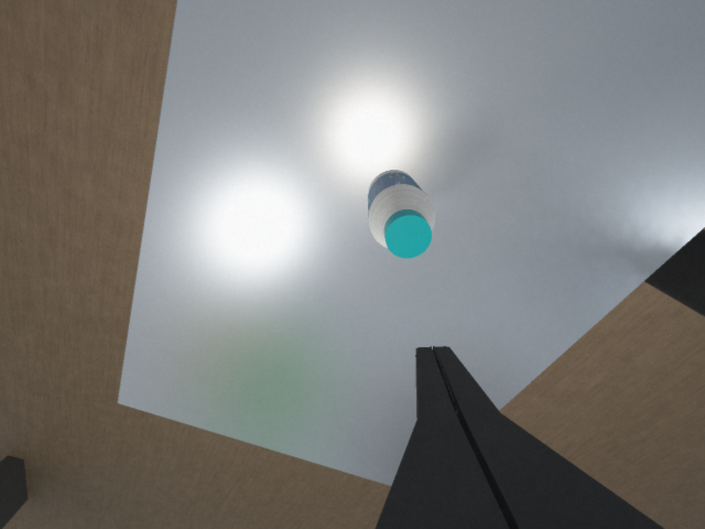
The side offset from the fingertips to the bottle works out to 3 mm left.
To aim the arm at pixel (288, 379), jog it 124 mm left and 242 mm down.
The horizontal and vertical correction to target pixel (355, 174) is 30 mm left and 40 mm up.
